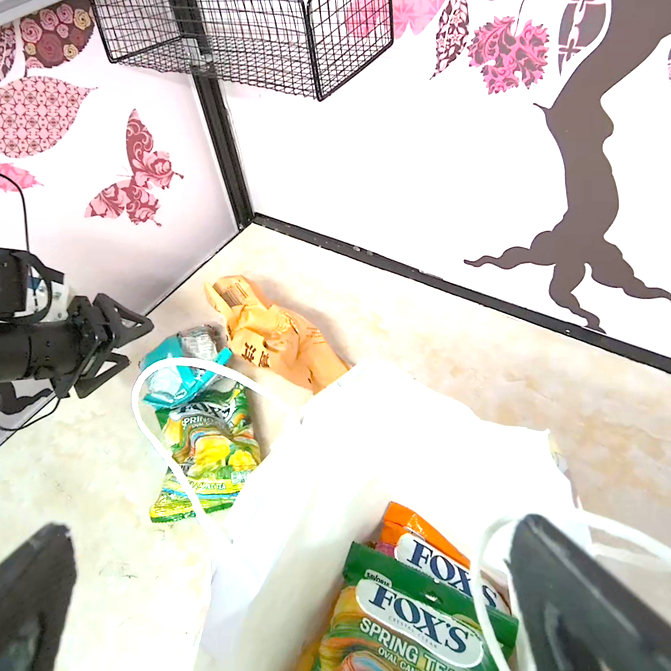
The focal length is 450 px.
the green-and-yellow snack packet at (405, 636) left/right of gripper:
right
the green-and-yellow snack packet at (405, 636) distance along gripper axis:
13 cm
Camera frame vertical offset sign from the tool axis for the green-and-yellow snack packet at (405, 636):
down
